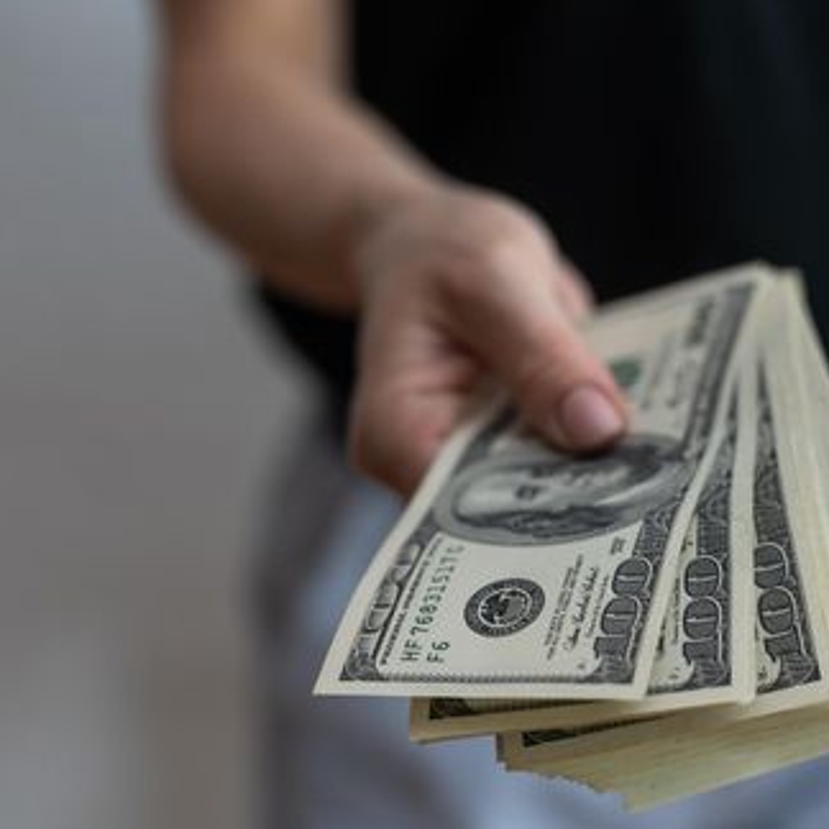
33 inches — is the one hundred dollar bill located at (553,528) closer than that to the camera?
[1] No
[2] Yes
2
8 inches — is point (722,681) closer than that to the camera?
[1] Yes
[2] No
2
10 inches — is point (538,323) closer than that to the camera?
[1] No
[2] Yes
1
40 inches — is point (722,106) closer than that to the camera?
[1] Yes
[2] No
1
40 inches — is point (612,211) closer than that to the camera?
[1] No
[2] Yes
2
